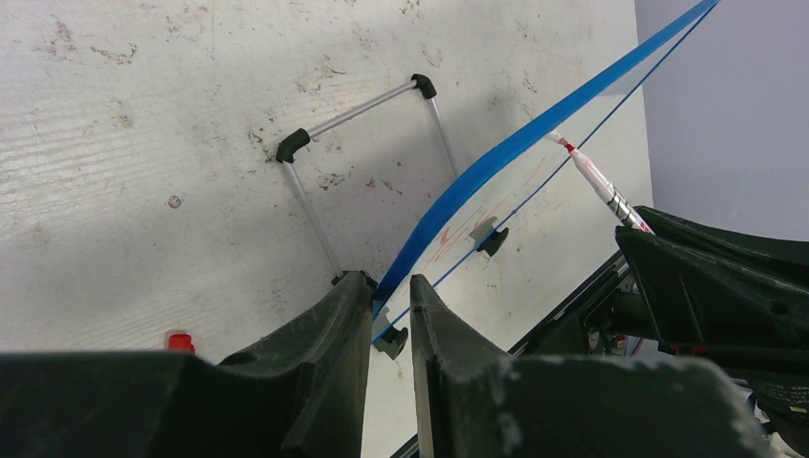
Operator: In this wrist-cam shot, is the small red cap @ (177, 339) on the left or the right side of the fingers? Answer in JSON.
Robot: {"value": "left"}
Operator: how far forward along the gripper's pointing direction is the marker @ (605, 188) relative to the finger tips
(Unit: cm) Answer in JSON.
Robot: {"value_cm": 8.9}
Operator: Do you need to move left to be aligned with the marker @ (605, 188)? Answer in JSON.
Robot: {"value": false}
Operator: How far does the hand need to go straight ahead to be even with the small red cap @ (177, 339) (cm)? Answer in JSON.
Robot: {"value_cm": 1.3}
